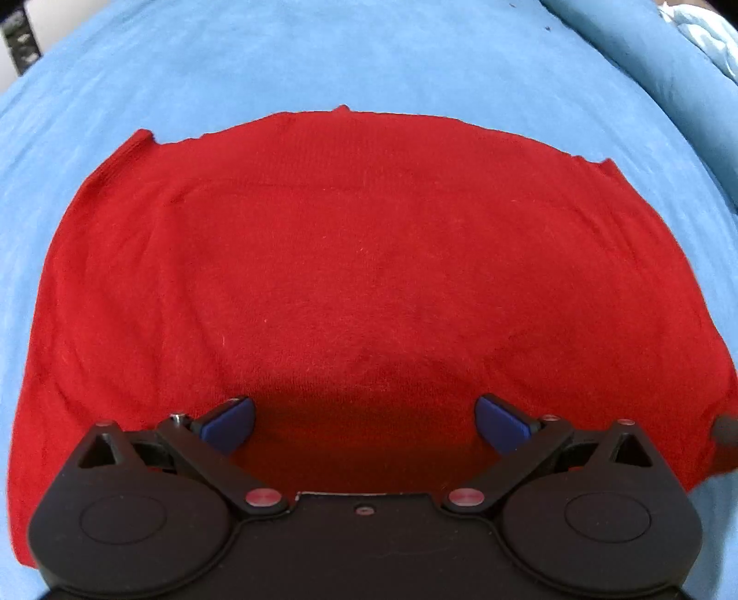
the spot at (x=311, y=213) z distance from camera (metres): 0.160
sensor-to-spot at (x=649, y=209) distance (metres): 0.205
depth reading for the spot at (x=257, y=33) (metres): 0.264
the spot at (x=371, y=144) depth (metres): 0.186
